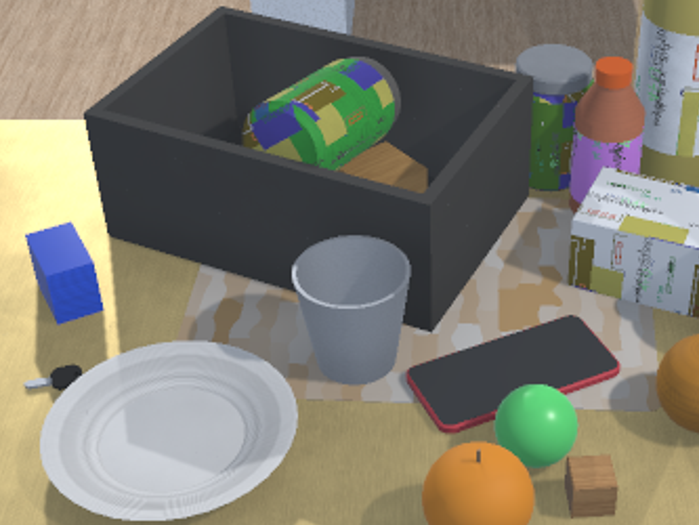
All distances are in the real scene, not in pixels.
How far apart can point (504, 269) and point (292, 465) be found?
0.869 ft

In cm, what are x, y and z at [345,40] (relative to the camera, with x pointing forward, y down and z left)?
(113.8, -18.9, 0.3)

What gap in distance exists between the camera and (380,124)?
1092 mm

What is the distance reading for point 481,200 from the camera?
1.04m

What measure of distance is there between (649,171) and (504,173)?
0.505ft

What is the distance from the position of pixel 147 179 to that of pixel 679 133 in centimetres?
44.3

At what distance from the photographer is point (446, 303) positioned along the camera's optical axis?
1.03 m

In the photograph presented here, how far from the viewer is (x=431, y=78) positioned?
43.97 inches

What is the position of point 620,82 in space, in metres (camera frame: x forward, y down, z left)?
(1.047, -0.144, -0.216)

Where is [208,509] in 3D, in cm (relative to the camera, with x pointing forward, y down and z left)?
(86.3, 15.9, 9.1)

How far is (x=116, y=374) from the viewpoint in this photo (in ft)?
3.20

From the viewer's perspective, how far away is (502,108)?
1.04m

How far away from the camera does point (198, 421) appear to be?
0.95m

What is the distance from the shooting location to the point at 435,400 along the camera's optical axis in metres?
0.94

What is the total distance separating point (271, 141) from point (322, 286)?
0.12m

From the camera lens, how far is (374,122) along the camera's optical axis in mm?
1080
